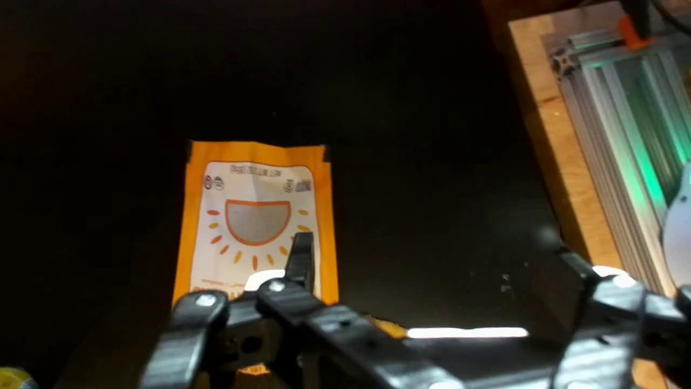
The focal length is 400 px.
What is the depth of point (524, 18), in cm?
47.6
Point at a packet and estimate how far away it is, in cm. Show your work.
Position in the image: (253, 216)
Edge pixels: (182, 221), (332, 223)
Span in the image = sqrt((332 - 182)^2 + (223 - 221)^2) = 150 px
Actual span: about 13.7 cm
Depth = focal length * actual span / span in the image = 400 * 13.7 / 150 = 36.5 cm
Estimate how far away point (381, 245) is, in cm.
37.8
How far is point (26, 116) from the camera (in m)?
0.358
